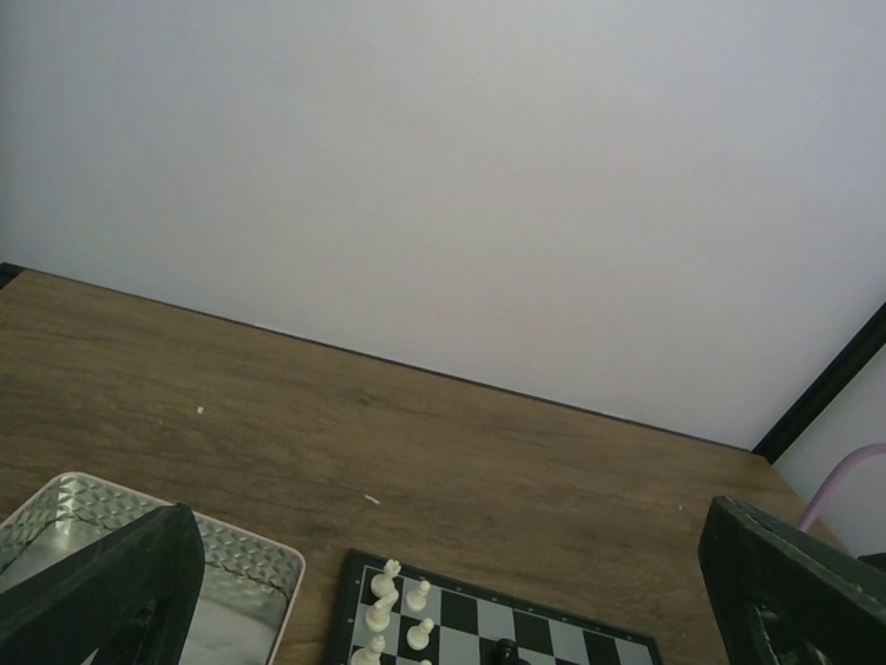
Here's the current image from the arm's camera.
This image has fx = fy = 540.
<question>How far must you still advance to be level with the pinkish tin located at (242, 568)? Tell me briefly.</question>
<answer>The axial distance from the jaws to the pinkish tin located at (242, 568) is 20 cm.</answer>
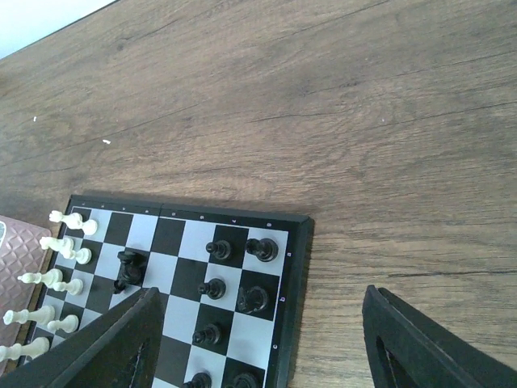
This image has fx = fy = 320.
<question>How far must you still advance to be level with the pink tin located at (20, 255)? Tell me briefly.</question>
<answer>The axial distance from the jaws to the pink tin located at (20, 255) is 21 cm.</answer>
